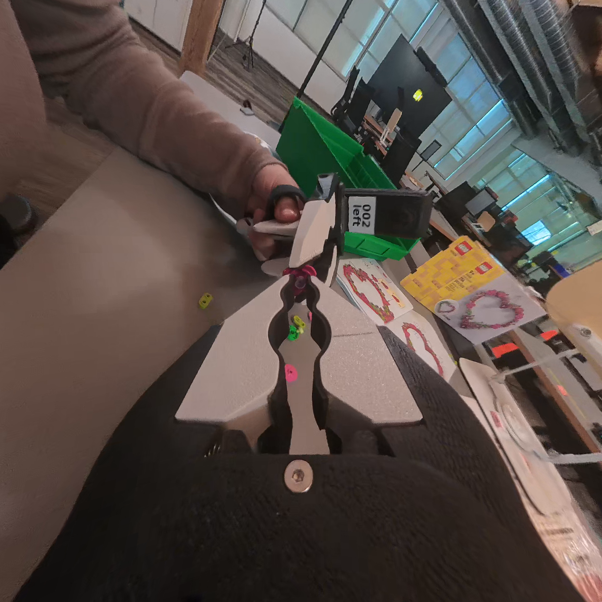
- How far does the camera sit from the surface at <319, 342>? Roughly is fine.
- 11cm.
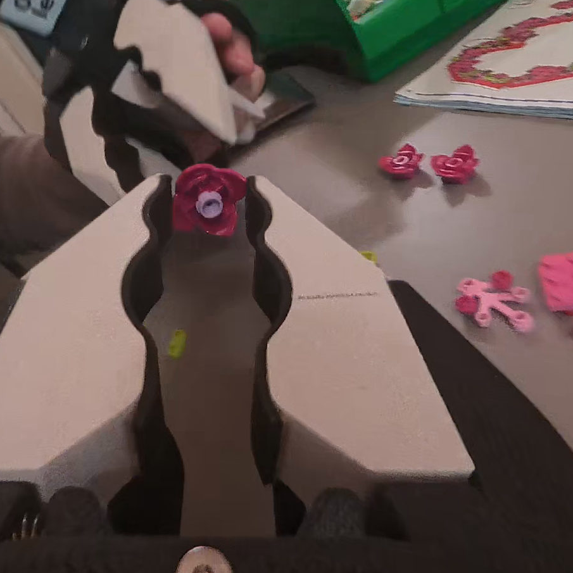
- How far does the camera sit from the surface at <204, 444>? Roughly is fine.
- 21cm.
